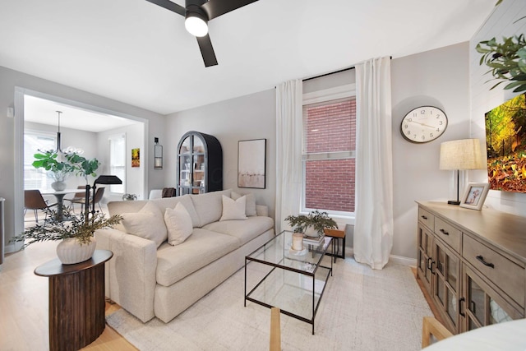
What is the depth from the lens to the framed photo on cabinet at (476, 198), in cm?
177.1
